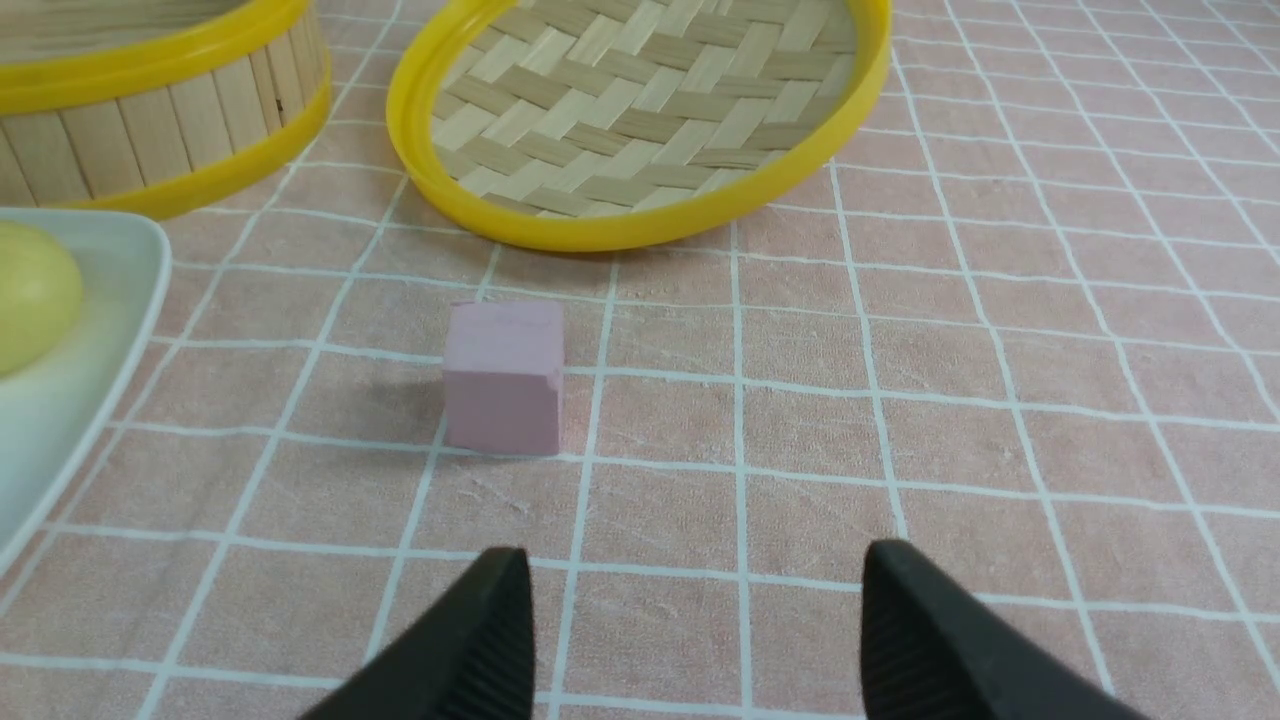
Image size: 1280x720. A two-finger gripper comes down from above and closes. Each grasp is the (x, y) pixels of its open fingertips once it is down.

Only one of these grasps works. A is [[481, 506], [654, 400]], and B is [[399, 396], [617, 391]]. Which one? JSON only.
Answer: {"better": "B", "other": "slips"}

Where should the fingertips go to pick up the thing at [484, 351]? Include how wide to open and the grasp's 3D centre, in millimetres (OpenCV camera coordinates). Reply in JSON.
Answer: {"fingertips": [[422, 393], [597, 398]], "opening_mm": 56, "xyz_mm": [-48, 6, 292]}

